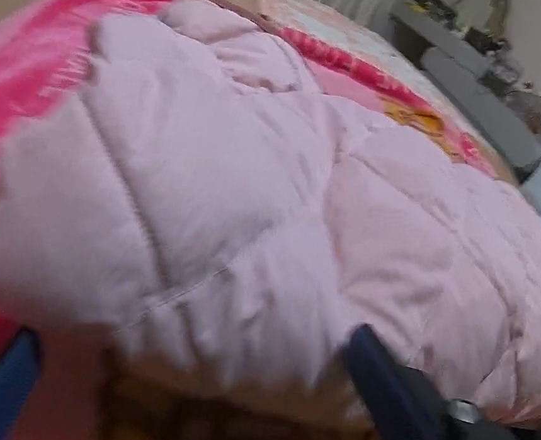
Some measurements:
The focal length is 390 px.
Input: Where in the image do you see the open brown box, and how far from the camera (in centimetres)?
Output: I can't see the open brown box here.
Input: How far does the pink quilted jacket @ (255, 215) lie from the point of view of this shot (centimetres)?
Output: 11.9 cm
